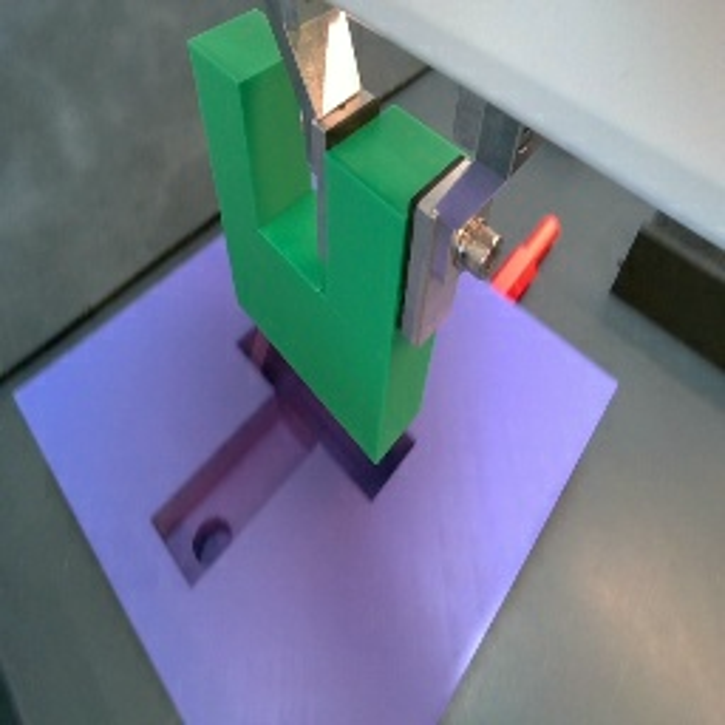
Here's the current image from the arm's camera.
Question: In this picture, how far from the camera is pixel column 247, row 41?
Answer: 6.1 inches

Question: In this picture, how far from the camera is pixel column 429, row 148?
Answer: 5.0 inches

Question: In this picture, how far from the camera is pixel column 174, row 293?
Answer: 10.5 inches

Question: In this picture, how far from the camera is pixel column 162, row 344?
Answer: 9.8 inches

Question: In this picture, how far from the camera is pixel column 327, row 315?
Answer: 6.5 inches

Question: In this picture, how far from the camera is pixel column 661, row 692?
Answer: 8.6 inches

